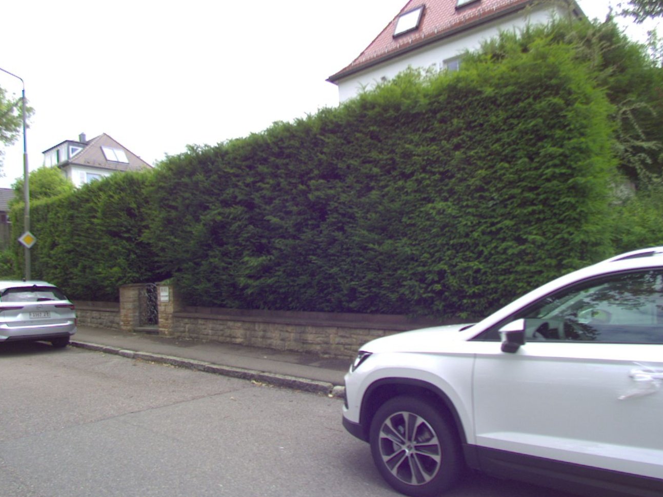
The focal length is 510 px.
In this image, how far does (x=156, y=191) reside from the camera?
1168 centimetres

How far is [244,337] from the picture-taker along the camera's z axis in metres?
9.61

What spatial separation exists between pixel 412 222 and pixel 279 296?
300cm

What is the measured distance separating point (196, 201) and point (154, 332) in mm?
3406

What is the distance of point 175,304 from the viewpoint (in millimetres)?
11307

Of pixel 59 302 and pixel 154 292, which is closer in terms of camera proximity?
pixel 59 302

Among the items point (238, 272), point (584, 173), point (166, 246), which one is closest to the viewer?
point (584, 173)

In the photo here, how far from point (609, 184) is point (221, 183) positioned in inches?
271

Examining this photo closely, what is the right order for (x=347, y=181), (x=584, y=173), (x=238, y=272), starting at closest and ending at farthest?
(x=584, y=173) < (x=347, y=181) < (x=238, y=272)

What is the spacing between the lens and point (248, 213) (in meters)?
9.59

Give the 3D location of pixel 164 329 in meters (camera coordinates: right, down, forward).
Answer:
(-3.77, 1.78, 11.37)

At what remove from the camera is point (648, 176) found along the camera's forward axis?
7.31 metres

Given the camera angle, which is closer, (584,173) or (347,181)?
(584,173)

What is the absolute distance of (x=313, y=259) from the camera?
864 cm

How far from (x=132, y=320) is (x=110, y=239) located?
2.10m

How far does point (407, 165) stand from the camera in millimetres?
7433

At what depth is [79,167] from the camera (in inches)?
1523

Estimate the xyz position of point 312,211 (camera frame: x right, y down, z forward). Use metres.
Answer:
(-0.32, -0.61, 8.65)

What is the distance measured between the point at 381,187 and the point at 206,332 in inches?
190

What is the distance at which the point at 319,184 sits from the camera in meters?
8.46

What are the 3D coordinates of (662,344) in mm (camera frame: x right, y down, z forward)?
(1631, 459, 2561)

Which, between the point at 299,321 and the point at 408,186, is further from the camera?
the point at 299,321

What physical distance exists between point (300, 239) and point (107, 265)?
6673 millimetres
